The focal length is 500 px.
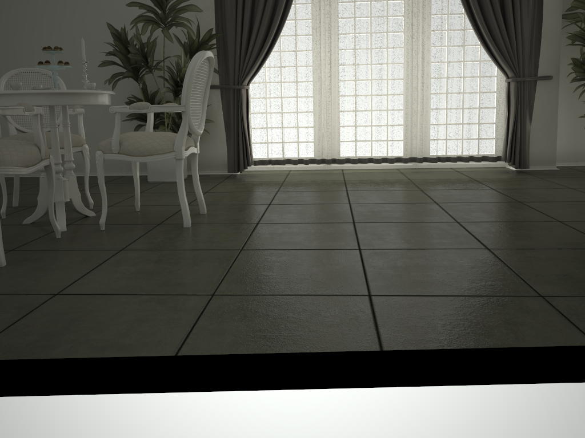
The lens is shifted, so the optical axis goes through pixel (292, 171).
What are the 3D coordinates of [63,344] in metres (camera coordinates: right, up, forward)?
(-0.69, -0.52, 1.52)

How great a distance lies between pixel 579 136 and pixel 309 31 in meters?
3.18

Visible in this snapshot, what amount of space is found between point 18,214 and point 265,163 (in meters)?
2.54

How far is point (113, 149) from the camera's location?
9.64 feet

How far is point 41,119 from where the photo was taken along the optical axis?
124 inches

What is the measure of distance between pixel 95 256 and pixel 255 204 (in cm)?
145

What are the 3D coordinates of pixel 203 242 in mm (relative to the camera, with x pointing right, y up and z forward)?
(-473, -378, 2668)

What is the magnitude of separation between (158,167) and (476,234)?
329 cm

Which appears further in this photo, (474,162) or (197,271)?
(474,162)

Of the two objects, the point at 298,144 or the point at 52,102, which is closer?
the point at 52,102

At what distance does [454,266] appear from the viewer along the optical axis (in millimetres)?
2180

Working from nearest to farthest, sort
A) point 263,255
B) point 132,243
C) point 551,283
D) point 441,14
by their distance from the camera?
point 551,283 → point 263,255 → point 132,243 → point 441,14

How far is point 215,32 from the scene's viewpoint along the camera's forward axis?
5.39 m

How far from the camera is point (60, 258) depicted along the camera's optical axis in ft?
7.99

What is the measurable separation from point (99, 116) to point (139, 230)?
3.03m

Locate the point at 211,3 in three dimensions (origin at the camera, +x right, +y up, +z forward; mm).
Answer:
(-858, 1783, 5353)

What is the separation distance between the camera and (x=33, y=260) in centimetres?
241

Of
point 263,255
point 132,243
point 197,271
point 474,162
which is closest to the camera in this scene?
point 197,271

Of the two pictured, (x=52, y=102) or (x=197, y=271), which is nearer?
(x=197, y=271)

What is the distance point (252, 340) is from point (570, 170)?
4.73m

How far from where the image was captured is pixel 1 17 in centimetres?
553

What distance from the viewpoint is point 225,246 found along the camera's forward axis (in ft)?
8.46

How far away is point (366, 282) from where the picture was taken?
6.56 ft
